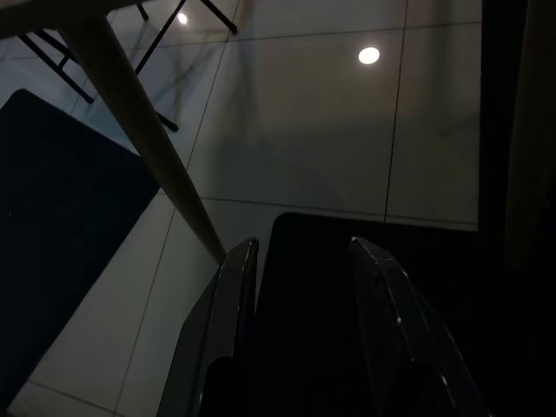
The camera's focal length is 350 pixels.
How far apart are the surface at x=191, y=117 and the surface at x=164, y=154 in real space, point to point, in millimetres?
602 millimetres.
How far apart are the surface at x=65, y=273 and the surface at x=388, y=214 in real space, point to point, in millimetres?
877 millimetres.
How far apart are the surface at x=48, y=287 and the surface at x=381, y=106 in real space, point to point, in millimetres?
1028 millimetres.
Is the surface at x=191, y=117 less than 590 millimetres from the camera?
No.
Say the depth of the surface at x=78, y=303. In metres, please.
0.93 metres.
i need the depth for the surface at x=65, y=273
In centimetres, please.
96 centimetres.
